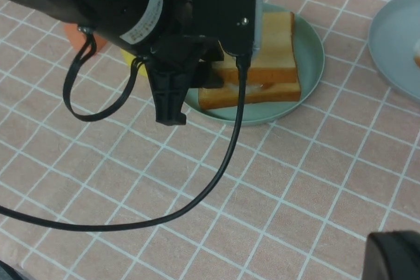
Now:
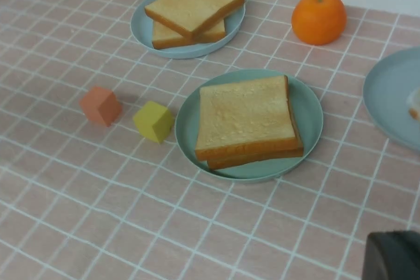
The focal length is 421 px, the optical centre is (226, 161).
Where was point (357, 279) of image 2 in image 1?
[343, 230]
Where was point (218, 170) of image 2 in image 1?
[210, 111]
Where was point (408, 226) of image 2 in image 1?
[400, 179]
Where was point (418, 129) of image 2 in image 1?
out of view
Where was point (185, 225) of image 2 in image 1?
[171, 165]
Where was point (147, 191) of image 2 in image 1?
[133, 127]
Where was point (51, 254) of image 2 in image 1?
[30, 186]
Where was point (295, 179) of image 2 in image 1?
[289, 125]
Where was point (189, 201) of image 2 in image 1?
[177, 140]
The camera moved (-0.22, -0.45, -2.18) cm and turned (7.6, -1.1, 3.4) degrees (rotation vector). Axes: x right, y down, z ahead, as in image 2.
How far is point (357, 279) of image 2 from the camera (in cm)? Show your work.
In image 1: (343, 230)
Lens distortion: small
With the camera's turn undone = (343, 230) rotated by (-7.6, 1.1, -3.4) degrees = (361, 282)
Shift in x = 361 - 357 = 4 px, too small to triangulate
Estimated depth ≈ 41.0 cm
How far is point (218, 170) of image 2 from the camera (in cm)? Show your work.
In image 1: (210, 111)
Lens distortion: small
With the camera's turn undone = (210, 111) rotated by (-7.6, 1.1, -3.4) degrees = (217, 168)
Shift in y = 168 - 170 = -2 px, too small to triangulate
Estimated depth ≈ 50.7 cm
